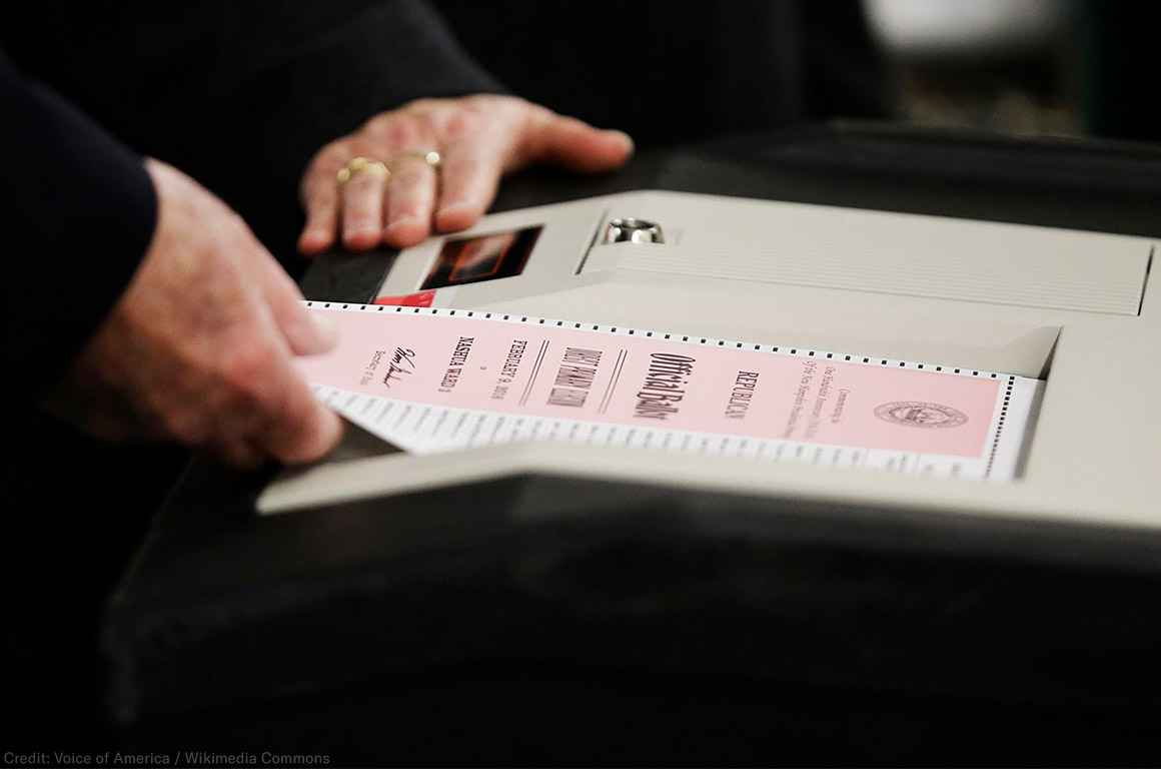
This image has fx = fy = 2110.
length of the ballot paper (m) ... 0.270
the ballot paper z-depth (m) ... 0.788
